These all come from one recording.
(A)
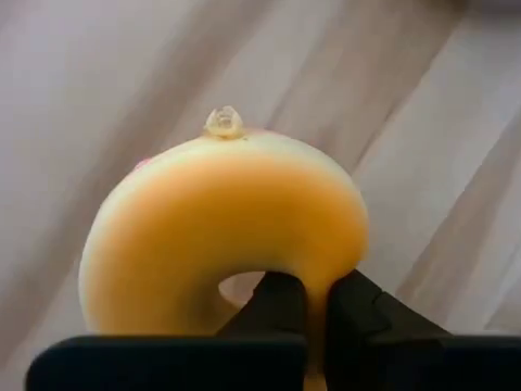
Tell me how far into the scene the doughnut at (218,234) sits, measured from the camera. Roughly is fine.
7 centimeters.
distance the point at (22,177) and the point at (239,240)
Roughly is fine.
10 centimeters.
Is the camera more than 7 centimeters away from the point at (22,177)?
Yes.
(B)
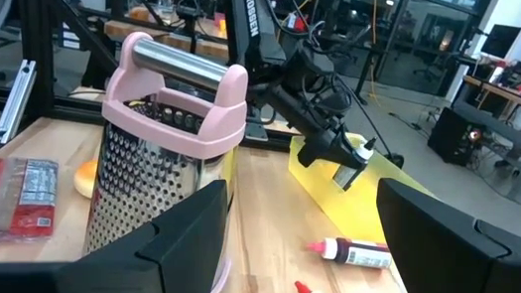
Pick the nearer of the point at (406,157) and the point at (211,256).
The point at (211,256).
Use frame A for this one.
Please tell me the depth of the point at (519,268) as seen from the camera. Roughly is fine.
15 centimeters.
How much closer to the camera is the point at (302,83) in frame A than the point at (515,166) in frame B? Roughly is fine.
278 centimeters.
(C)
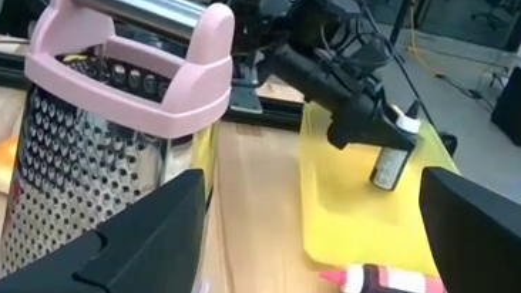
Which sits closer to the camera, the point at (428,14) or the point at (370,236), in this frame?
The point at (370,236).
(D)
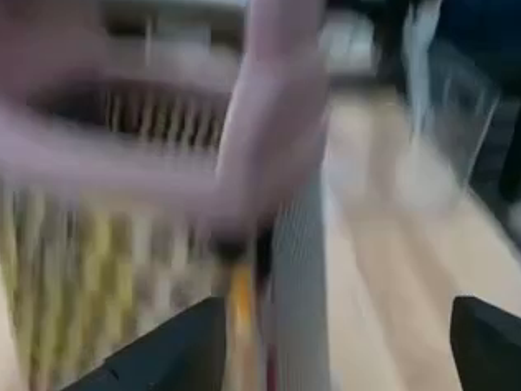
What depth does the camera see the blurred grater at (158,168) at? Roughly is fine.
15 centimeters.
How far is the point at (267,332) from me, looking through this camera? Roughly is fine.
18 centimeters.
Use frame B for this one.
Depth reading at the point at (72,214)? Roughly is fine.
43 centimeters.
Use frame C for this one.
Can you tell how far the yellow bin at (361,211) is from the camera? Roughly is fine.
56 centimeters.
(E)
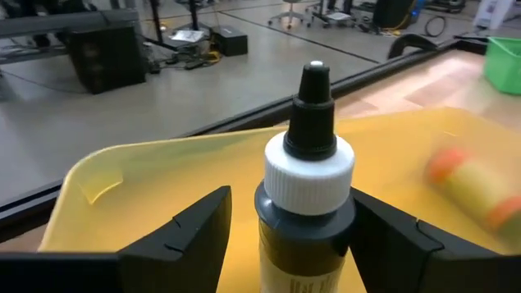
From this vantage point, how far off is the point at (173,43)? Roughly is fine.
293 centimeters.
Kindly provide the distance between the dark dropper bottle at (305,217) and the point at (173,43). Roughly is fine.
322 centimeters.
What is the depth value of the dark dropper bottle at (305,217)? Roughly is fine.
8 centimeters.
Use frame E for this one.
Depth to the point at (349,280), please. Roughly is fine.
17 centimeters.
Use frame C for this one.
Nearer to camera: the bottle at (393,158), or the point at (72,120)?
The point at (72,120).
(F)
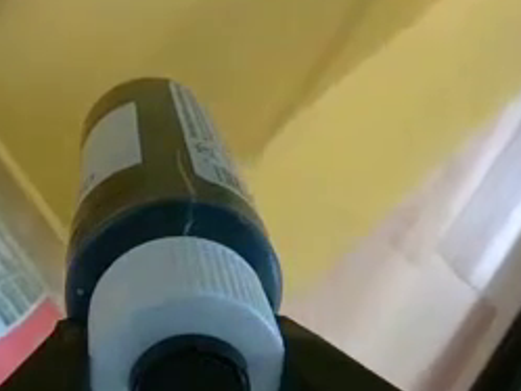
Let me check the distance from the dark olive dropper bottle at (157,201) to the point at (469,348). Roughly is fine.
22 centimeters.
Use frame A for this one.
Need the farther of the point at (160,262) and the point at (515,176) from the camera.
The point at (515,176).
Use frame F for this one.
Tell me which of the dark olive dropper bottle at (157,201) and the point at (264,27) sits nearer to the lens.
The dark olive dropper bottle at (157,201).
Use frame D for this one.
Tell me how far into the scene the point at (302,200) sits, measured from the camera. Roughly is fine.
17 centimeters.
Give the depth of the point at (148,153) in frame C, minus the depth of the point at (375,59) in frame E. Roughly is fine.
-273 centimeters.
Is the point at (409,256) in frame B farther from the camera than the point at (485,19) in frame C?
No.
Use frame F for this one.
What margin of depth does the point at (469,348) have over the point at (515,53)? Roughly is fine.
7 centimeters.
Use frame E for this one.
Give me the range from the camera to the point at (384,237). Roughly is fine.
7 centimeters.
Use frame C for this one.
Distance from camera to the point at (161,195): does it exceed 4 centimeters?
Yes.
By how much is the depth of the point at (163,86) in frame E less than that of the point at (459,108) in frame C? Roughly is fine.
143 centimeters.
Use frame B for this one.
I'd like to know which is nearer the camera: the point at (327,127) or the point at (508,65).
The point at (327,127).
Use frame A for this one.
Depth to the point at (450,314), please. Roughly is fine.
15 centimeters.
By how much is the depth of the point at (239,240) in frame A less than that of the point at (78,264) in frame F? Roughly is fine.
3 centimeters.
